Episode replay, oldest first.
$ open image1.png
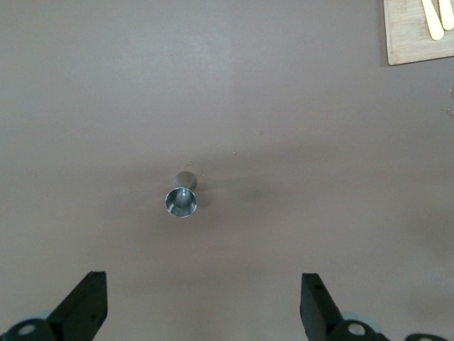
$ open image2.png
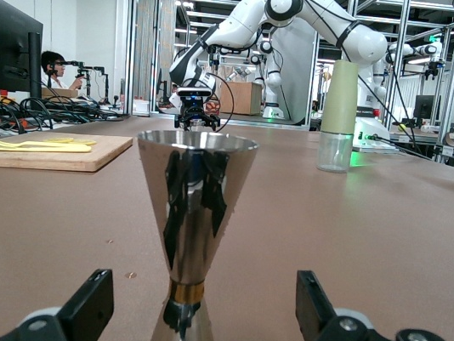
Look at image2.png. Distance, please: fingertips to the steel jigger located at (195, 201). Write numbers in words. Three inches.
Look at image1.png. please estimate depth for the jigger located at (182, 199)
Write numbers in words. Twenty inches.
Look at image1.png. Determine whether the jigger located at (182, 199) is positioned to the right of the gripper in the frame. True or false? False.
